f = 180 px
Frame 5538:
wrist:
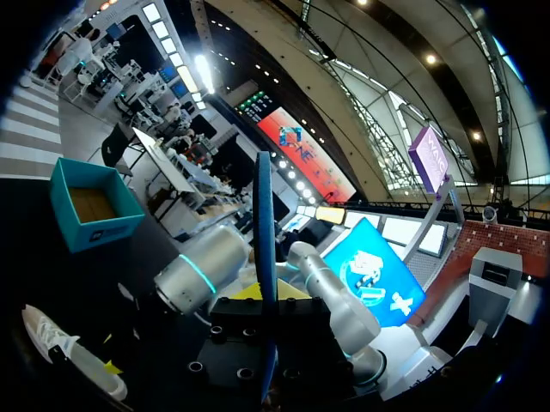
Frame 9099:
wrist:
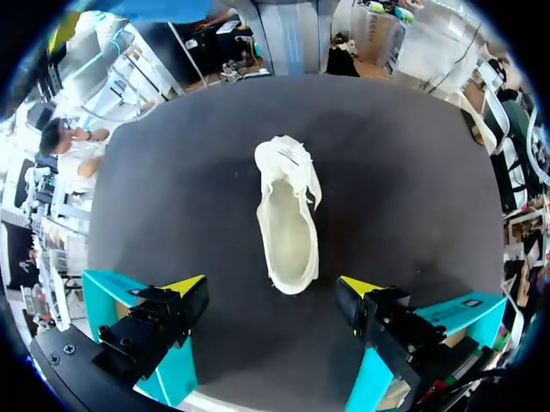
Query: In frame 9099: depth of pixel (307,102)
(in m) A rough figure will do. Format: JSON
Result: {"estimate_m": 0.4}
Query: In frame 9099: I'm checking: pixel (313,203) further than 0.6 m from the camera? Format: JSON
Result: {"estimate": false}
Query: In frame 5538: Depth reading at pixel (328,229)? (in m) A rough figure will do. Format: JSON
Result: {"estimate_m": 5.8}
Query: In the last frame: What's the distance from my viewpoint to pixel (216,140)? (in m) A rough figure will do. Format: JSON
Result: {"estimate_m": 0.4}
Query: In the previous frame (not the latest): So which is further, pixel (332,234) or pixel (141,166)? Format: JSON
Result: {"estimate": "pixel (332,234)"}
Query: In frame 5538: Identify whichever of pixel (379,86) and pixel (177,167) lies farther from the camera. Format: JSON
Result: {"estimate": "pixel (379,86)"}
